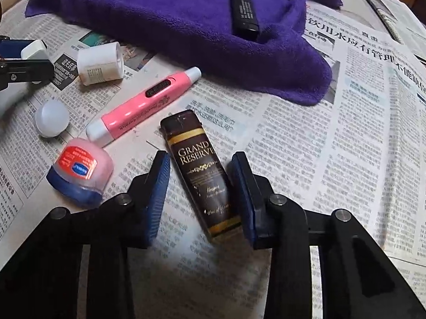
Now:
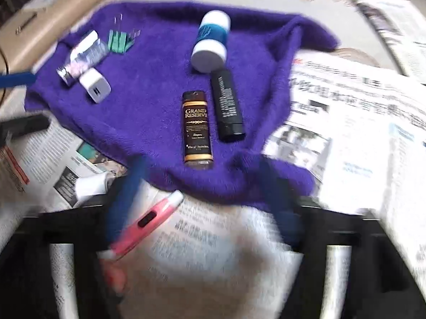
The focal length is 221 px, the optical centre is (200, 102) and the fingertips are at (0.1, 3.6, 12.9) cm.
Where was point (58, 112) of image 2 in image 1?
[70, 3]
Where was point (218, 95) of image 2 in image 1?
[238, 4]
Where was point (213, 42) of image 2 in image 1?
out of view
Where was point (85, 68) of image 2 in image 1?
out of view
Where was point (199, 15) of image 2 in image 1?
out of view
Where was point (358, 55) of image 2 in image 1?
[358, 18]
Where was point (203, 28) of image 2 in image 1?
out of view
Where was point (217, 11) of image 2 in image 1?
out of view
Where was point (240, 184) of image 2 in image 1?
[274, 47]
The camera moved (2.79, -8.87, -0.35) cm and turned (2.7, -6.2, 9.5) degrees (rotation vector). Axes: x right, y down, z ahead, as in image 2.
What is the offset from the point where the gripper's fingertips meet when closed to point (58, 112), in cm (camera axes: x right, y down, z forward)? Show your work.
Match in image 1: (70, 3)
Lens distortion: too large to triangulate
Depth ≈ 21.7 cm
Right of the camera ≈ -16.4 cm
Down from the camera ≈ 1.2 cm
Offset = (right, down, depth) − fingertips = (-16.4, 1.2, 21.7) − (0.1, 3.6, 12.9) = (-16.5, -2.4, 8.8) cm
Between the fingers? no
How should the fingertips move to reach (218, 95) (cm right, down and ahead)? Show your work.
Match in image 1: (238, 4)
Lens distortion: too large to triangulate
Depth ≈ 20.7 cm
Right of the camera = (x − centre x) × depth ÷ focal length = (218 − 200) × 20.7 ÷ 221 = 1.7 cm
Down from the camera = (y − centre y) × depth ÷ focal length = (95 − 102) × 20.7 ÷ 221 = -0.7 cm
Offset = (right, down, depth) − fingertips = (1.7, -0.7, 20.7) − (0.1, 3.6, 12.9) = (1.6, -4.3, 7.8) cm
Between the fingers? no
